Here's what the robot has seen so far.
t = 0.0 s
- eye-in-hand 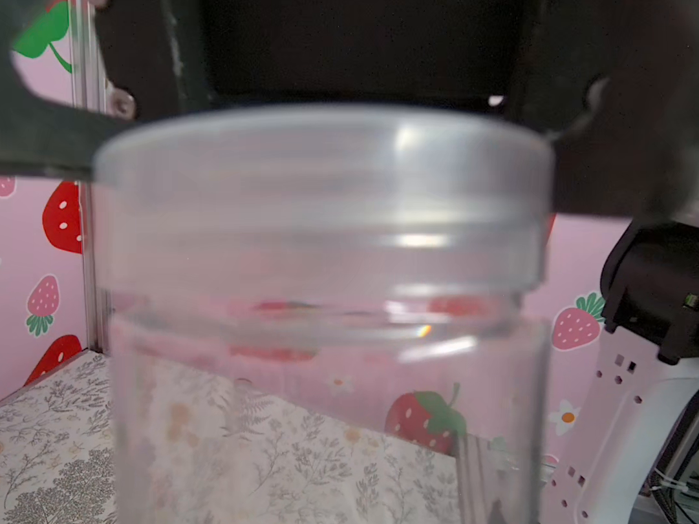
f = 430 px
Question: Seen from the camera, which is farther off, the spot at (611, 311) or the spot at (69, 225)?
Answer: I think the spot at (69, 225).

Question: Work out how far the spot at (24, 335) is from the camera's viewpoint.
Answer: It's 0.649 meters away.

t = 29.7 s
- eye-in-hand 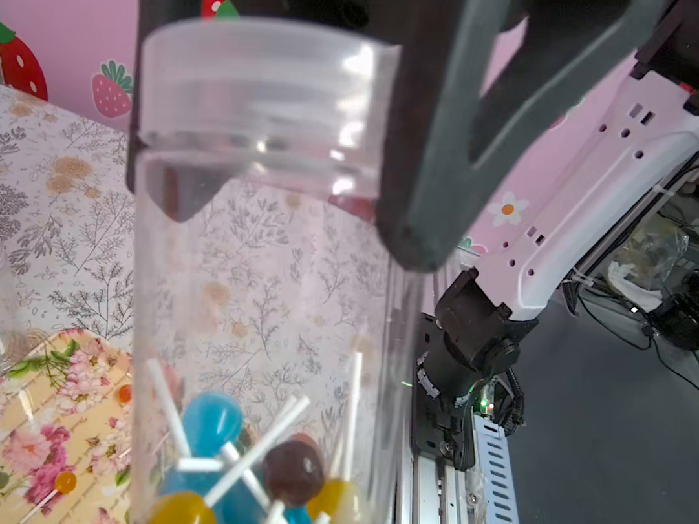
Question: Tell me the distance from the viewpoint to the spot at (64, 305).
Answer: The camera is 0.423 meters from the spot at (64, 305).

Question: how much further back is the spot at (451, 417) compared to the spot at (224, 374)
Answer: Roughly 0.386 meters farther from the camera.

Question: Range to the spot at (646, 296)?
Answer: The spot at (646, 296) sits about 0.805 meters away.

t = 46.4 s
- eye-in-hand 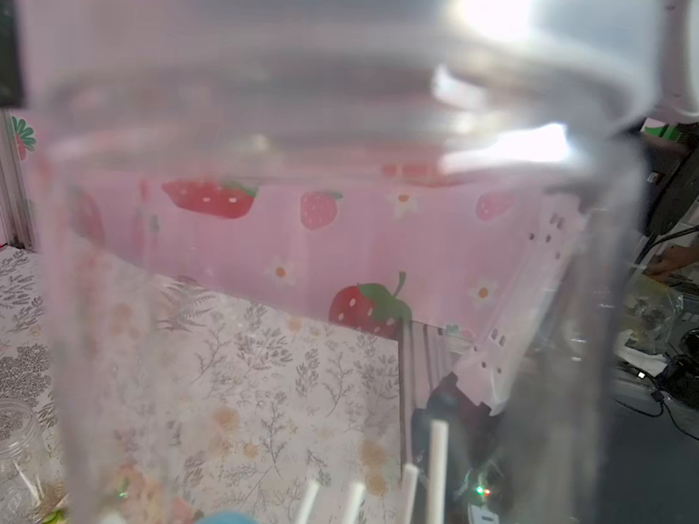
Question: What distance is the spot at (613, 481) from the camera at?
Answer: Estimated at 0.570 meters.

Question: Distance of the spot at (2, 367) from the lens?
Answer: Close to 0.527 meters.

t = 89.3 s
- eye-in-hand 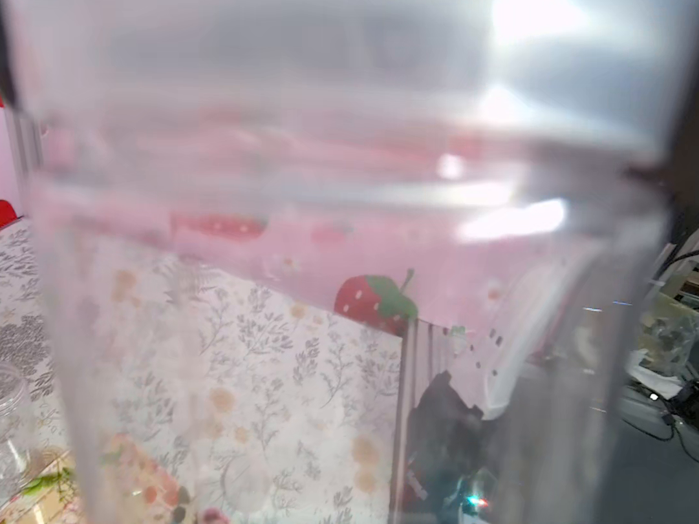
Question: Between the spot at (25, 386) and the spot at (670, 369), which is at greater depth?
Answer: Looks like the spot at (670, 369).

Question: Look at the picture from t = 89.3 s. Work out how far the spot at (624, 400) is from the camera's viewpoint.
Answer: Roughly 0.725 meters from the viewpoint.

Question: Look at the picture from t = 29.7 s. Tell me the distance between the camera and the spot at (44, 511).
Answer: It's 0.291 meters away.

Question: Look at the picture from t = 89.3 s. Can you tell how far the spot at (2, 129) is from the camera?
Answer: About 0.687 meters.

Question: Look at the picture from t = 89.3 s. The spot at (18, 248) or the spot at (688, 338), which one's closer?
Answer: The spot at (18, 248) is nearer the lens.

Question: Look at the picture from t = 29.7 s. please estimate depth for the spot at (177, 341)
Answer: It's 0.077 meters away.

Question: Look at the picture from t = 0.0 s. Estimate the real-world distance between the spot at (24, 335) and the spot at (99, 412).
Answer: roughly 0.170 meters

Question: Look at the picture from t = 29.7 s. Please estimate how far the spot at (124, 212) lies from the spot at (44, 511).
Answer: Roughly 0.347 meters.

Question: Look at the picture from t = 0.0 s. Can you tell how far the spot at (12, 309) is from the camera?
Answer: Roughly 0.624 meters.

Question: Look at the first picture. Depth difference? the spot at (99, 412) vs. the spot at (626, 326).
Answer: Depth difference is 0.299 meters.

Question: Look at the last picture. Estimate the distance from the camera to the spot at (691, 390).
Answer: 0.725 meters from the camera.

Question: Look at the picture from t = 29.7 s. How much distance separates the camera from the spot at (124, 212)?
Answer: Maybe 0.544 meters.

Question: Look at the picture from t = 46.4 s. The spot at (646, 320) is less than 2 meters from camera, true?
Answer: Yes

